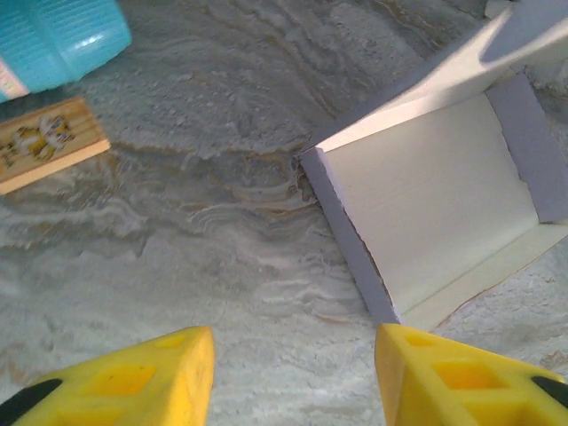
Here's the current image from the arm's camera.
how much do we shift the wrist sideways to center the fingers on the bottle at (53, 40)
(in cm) Left 11.6 centimetres
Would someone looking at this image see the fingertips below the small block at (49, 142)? Yes
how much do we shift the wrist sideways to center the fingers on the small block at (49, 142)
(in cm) Left 12.9 centimetres
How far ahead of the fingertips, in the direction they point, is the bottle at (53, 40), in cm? 11.6 centimetres
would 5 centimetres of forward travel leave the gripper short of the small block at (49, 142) Yes
